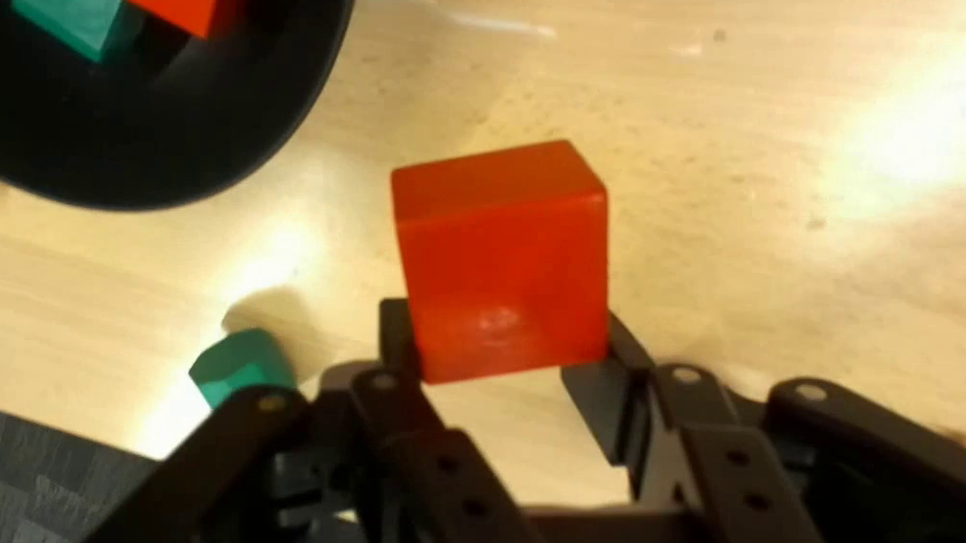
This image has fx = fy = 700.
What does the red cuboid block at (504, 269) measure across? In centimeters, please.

around 3.7 centimeters

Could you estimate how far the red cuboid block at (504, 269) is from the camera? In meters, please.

around 0.128 meters

